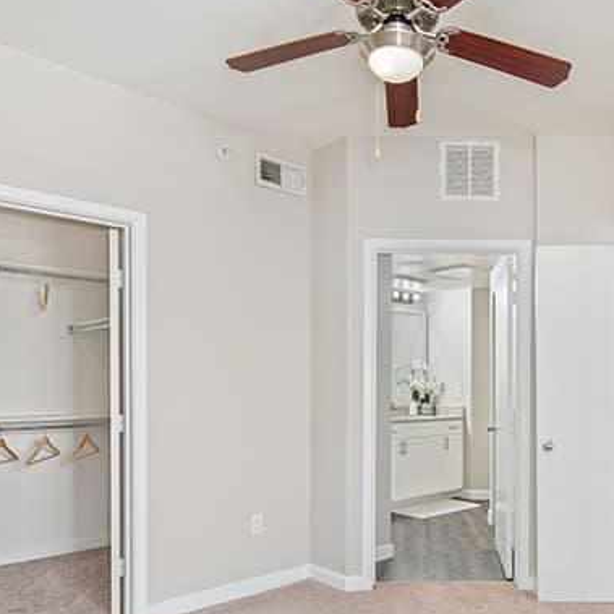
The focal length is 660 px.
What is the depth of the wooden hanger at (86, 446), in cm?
492.2
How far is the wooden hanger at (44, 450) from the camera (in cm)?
474.2
